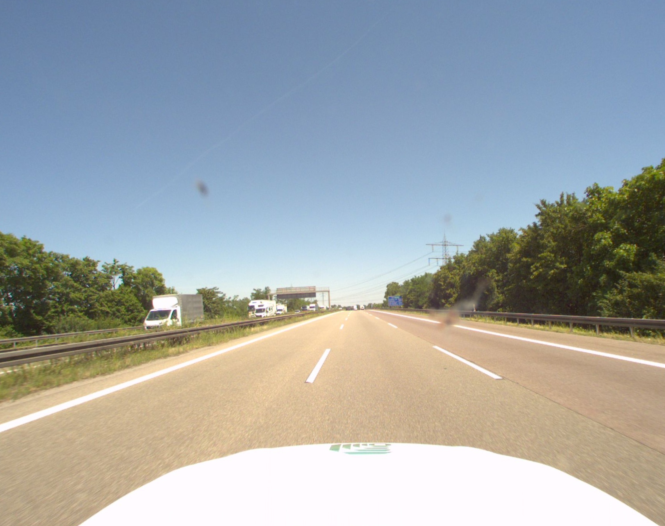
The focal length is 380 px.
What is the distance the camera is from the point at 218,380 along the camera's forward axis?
807cm

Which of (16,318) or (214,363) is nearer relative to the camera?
(214,363)

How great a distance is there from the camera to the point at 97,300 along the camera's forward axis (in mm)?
48152

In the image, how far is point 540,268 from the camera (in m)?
25.4

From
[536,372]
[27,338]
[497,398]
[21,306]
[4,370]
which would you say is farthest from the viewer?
[21,306]

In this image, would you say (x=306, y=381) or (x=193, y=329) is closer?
(x=306, y=381)

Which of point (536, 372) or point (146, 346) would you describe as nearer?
point (536, 372)

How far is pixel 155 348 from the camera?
1436cm

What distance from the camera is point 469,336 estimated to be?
1634 centimetres

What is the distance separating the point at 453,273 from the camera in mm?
57615

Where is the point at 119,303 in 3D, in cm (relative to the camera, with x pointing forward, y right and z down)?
(5409, -2915, 571)

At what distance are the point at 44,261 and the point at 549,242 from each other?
153 feet

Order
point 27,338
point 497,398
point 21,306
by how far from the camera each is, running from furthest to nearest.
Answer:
point 21,306
point 27,338
point 497,398

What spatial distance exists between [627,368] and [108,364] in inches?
510

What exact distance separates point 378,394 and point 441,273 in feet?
176

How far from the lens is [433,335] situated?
17790 mm

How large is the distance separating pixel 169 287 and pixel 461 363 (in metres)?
65.7

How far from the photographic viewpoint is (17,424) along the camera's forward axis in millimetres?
5389

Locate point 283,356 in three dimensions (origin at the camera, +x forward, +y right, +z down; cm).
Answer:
(1165, -148, 287)

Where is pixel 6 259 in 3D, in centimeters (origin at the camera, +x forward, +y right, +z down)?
(3468, -2786, -12)

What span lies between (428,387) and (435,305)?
6011cm

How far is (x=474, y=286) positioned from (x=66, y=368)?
133ft

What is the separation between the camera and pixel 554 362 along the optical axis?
28.4 ft
